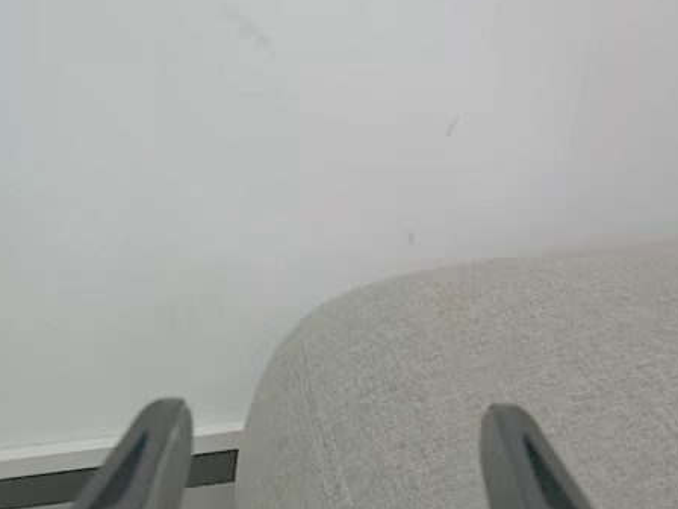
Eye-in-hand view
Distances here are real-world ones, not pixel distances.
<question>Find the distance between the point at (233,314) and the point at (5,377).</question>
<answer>~20.0 centimeters</answer>
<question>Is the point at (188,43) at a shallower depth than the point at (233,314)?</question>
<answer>yes</answer>
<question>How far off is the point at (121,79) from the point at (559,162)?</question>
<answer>~35.8 centimeters</answer>
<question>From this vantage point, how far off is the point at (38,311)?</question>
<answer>~60.1 centimeters</answer>
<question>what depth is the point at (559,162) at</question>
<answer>~63.6 centimeters</answer>
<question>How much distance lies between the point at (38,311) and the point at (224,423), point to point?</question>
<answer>~19.6 centimeters</answer>
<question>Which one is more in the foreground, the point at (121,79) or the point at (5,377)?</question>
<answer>the point at (121,79)</answer>
